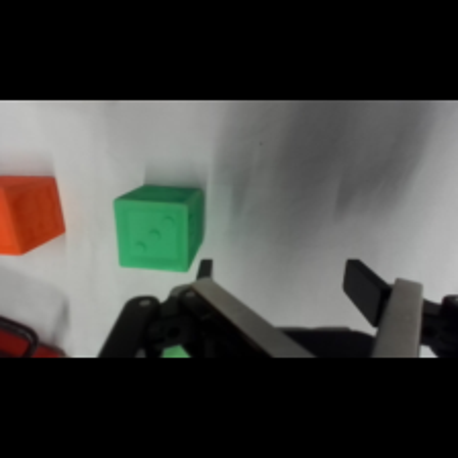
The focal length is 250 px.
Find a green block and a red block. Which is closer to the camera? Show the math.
Green block: pixel (158, 227), depth ≈ 17.7 cm
Red block: pixel (31, 211), depth ≈ 20.4 cm
Comparison: 17.7 < 20.4
Closer: green block
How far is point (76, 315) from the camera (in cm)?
27.4
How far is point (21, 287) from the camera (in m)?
0.267
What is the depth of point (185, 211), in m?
0.172
